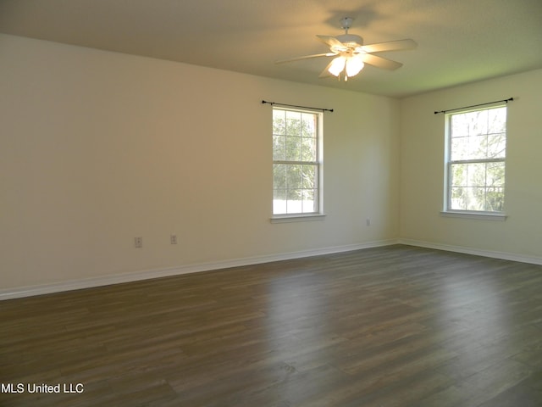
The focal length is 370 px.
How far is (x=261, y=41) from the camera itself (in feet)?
12.2

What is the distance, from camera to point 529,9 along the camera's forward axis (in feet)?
10.0

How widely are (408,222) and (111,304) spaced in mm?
5101

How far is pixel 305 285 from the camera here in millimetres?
3934

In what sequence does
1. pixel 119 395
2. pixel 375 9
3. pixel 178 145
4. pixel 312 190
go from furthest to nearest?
pixel 312 190, pixel 178 145, pixel 375 9, pixel 119 395

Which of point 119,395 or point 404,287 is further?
point 404,287

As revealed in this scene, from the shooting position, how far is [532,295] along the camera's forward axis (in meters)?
3.54

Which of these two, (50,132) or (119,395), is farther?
(50,132)

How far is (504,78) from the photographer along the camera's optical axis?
512cm

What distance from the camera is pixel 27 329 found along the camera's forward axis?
2777 millimetres

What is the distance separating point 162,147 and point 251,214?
4.82ft

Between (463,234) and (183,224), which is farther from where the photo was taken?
(463,234)

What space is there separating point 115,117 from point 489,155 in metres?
5.11

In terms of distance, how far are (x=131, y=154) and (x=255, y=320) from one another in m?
2.40

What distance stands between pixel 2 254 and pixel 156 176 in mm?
1667

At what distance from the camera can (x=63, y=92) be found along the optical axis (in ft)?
12.4

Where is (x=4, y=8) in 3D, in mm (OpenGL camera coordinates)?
(-2192, 1606, -3010)

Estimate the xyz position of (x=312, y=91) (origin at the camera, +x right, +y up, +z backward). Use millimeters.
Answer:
(627, 1679, -5473)

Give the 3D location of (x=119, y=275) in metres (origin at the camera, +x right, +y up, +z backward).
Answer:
(-1.69, -0.81, -4.10)

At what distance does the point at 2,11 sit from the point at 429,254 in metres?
5.82

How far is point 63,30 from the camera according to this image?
3.42 m

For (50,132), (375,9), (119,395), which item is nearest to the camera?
(119,395)

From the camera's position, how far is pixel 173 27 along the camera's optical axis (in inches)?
134
